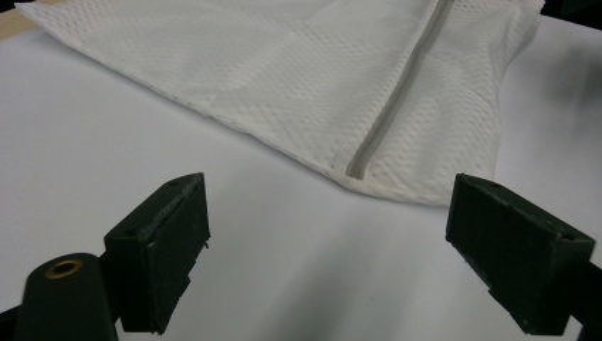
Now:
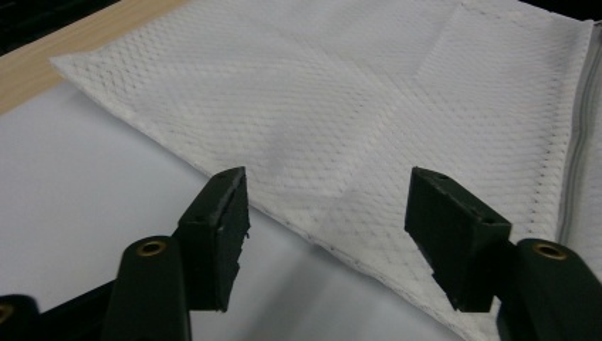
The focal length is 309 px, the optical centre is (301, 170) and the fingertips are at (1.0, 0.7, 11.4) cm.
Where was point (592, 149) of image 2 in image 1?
[425, 61]
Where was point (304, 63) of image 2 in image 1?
[222, 16]
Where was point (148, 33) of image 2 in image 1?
out of view
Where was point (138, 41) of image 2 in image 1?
[90, 0]
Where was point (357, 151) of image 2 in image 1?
[251, 67]
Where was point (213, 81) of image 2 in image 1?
[149, 28]
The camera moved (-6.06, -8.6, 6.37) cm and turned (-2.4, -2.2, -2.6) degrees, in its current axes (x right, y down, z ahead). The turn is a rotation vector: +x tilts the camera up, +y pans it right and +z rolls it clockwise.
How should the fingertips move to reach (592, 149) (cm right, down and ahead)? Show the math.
In image 1: (425, 61)
Lens distortion: small
With the camera's turn undone = (425, 61) rotated by (2.4, 2.2, 2.6) degrees = (446, 50)
Parallax in x = 446 - 592 = -146 px
Pixels from centre = 446 - 301 = 145 px
Depth = (focal length · move right - pixels from centre · move ahead) / parallax = (309 · (-6.06) - 145 · 6.37) / (-146) = (-1872.54 - 923.65) / (-146) = -2796.19 / (-146) = 19.2 cm
Right of the camera ≈ 18.3 cm
Down from the camera ≈ -1.3 cm
Offset = (right, down, depth) - fingertips = (18.3, -1.3, 19.2) - (1.0, 0.7, 11.4) = (17.3, -2.0, 7.8) cm
Between the fingers? no
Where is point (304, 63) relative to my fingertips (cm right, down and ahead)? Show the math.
In image 1: (222, 16)
Lens distortion: small
With the camera's turn undone = (222, 16) rotated by (2.4, 2.2, 2.6) degrees = (240, -2)
Parallax in y = -2 - 63 = -65 px
Pixels from centre = -2 - 170 = -172 px
Depth = (focal length · move down - pixels from centre · move ahead) / parallax = (309 · (-8.6) - (-172) · 6.37) / (-65) = (-2657.4 - (-1095.64)) / (-65) = -1561.76 / (-65) = 24.0 cm
Right of the camera = (x - centre x) · depth / focal length = (304 - 301) · 24.0 / 309 = 0.2 cm
Down from the camera = (y - centre y) · depth / focal length = (63 - 170) · 24.0 / 309 = -8.3 cm
Offset = (right, down, depth) - fingertips = (0.2, -8.3, 24.0) - (1.0, 0.7, 11.4) = (-0.8, -9.0, 12.6) cm
Between the fingers? no
